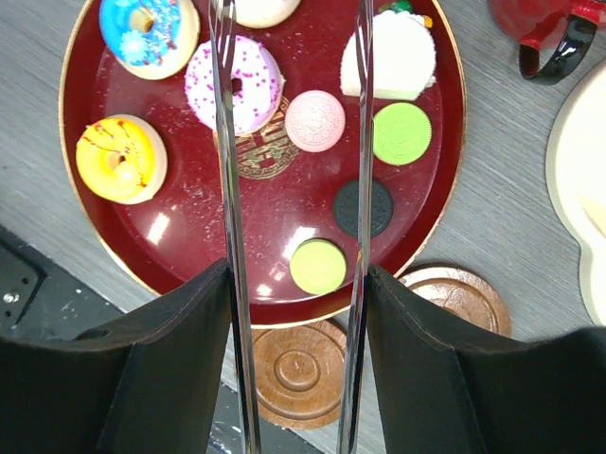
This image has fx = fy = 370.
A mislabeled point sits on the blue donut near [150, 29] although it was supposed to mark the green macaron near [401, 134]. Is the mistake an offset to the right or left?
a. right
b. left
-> b.
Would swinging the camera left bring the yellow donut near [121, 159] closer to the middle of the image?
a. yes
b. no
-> a.
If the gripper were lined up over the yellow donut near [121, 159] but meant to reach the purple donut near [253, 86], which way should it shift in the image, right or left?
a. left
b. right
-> b.
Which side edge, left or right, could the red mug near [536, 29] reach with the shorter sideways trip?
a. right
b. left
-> a.
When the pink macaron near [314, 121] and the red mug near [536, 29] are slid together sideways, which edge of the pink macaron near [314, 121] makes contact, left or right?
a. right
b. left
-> a.
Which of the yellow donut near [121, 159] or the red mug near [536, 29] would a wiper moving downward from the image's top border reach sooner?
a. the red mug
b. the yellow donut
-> a.
